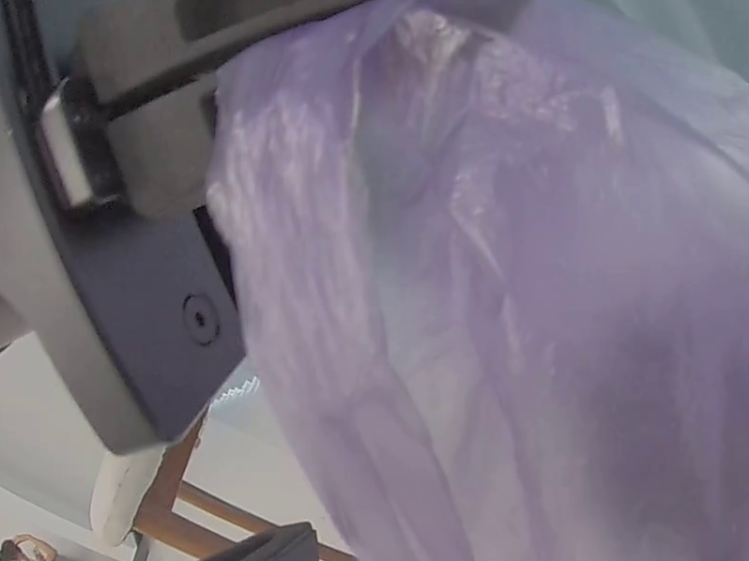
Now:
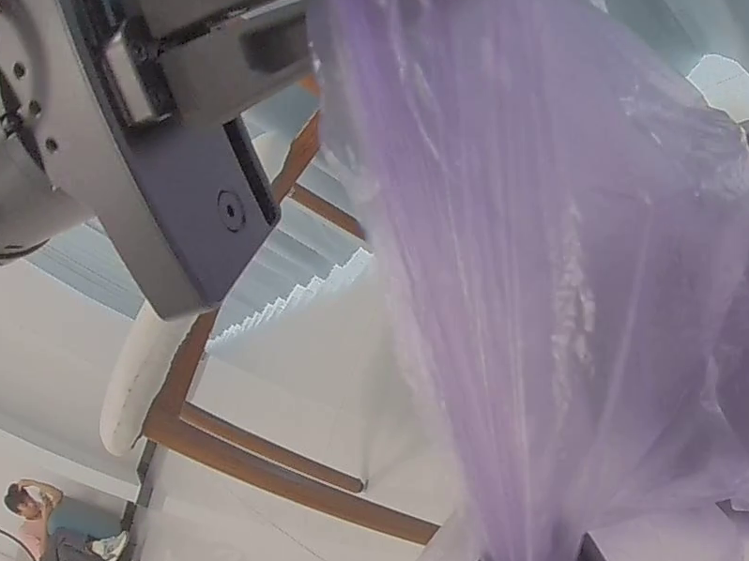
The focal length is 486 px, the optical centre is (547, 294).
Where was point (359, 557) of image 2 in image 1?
out of view
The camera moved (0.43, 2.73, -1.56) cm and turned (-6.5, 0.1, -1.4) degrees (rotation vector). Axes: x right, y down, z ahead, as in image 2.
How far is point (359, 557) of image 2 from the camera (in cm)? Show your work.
Match in image 1: out of view, so can't triangulate
Estimated depth ≈ 72.1 cm
